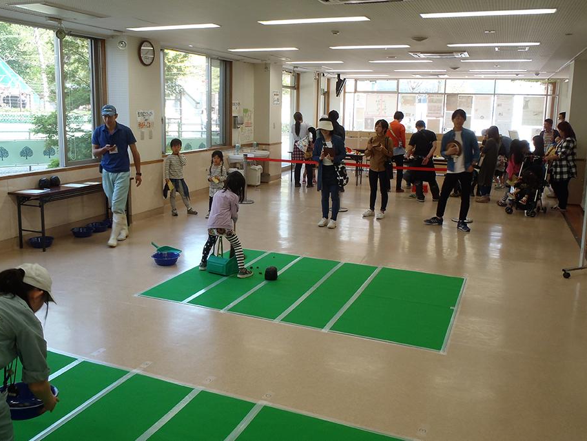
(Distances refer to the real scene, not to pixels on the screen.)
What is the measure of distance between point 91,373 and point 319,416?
5.27ft

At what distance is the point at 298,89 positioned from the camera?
1730 centimetres

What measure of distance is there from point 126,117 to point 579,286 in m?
6.60

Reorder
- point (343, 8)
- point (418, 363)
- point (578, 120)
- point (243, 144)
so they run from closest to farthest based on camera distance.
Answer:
point (418, 363) < point (343, 8) < point (578, 120) < point (243, 144)

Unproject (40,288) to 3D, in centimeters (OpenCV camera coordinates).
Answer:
(-112, 30, 245)

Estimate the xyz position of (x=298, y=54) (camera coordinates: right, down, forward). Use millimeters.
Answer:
(104, -3380, 11442)

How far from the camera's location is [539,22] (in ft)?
23.1

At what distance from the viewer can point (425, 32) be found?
8.02 m

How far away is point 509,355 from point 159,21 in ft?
19.1

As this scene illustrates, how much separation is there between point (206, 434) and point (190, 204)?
739 cm

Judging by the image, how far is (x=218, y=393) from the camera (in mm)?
3604

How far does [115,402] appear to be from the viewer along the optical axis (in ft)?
11.3

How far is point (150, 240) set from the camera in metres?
7.55

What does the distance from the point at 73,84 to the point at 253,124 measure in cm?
600

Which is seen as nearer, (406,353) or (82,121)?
(406,353)

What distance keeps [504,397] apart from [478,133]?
16606 millimetres

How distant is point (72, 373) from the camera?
3.80 metres

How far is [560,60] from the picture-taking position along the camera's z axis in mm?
11486

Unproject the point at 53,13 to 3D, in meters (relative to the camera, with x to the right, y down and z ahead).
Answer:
(-2.88, -2.48, 6.65)

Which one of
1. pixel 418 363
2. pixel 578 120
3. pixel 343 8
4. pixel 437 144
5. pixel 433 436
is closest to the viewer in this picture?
pixel 433 436

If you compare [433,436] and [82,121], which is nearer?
[433,436]

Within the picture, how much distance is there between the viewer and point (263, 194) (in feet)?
38.3
